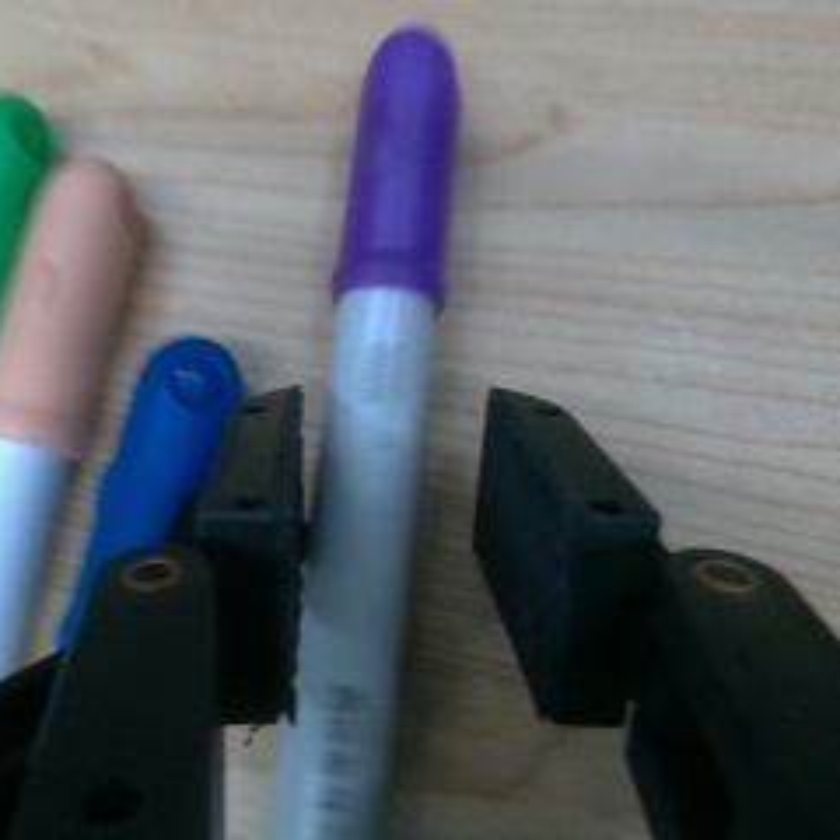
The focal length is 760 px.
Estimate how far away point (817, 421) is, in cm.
11.4
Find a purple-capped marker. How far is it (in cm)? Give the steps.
Location: (390, 229)
Opposite edges: (326, 431), (417, 441)
Span in the image = √((417 − 326)² + (441 − 431)²) = 92 px
Real span ≈ 1.3 cm
Distance from the camera = focal length × real span ÷ span in the image = 760 × 1.3 ÷ 92 = 10.7 cm
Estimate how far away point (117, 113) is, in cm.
13.7
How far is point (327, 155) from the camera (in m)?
0.132
